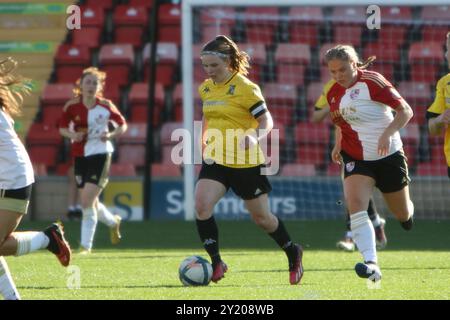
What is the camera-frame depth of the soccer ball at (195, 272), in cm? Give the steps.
Edges: (178, 270), (212, 270)
Real size across the line of sight ~ 25.5 cm
Size in pixels = 212 - 178 = 34 px
Focal length ~ 1110 px
Distance = focal length * real size / size in pixels = 1110 * 25.5 / 34 = 832.5 cm
